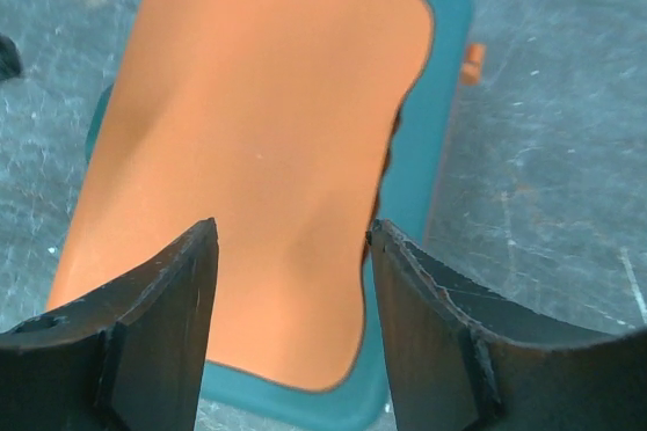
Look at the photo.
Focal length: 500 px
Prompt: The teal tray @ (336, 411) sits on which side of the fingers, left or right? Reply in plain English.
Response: In the photo, the teal tray is found to the right of the gripper.

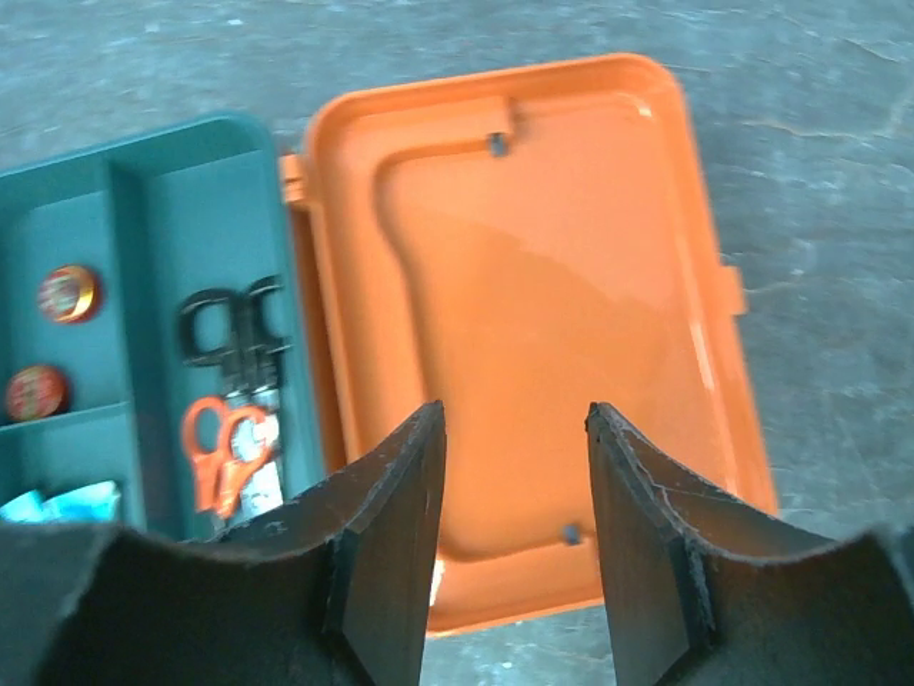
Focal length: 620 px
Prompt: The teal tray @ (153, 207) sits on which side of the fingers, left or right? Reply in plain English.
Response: In the photo, the teal tray @ (153, 207) is found to the left of the gripper.

